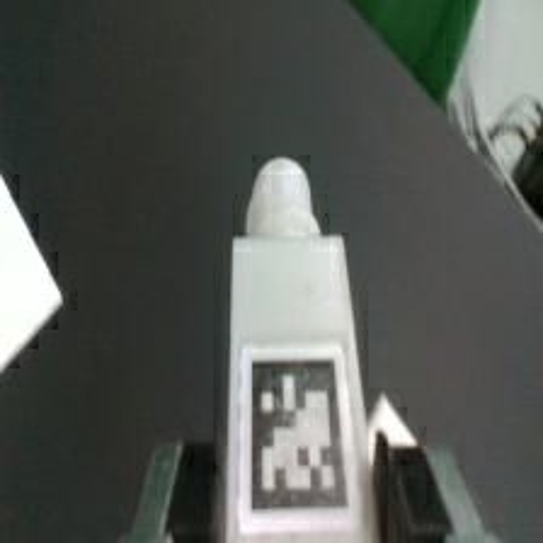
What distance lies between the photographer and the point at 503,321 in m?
0.232

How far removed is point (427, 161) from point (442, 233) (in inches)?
1.36

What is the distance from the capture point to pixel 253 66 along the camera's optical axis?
27.2cm

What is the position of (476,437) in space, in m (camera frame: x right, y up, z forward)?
(0.107, -0.051, 0.206)

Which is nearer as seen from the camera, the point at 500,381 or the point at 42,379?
the point at 42,379

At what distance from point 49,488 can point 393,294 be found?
18.6cm

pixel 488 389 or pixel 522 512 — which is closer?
pixel 522 512

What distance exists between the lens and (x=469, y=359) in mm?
220

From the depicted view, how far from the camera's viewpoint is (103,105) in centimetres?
24.3

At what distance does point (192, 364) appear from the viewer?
19.7 cm

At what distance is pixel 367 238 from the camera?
0.237m

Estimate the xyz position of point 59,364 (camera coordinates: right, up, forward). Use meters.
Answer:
(-0.106, -0.027, 0.189)

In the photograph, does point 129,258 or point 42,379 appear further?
point 129,258

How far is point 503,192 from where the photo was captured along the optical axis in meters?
0.266

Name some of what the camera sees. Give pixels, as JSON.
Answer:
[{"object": "leg", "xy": [296, 340]}]

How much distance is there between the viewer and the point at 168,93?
254 mm

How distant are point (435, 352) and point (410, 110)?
0.362 ft

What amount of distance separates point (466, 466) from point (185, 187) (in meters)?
0.178
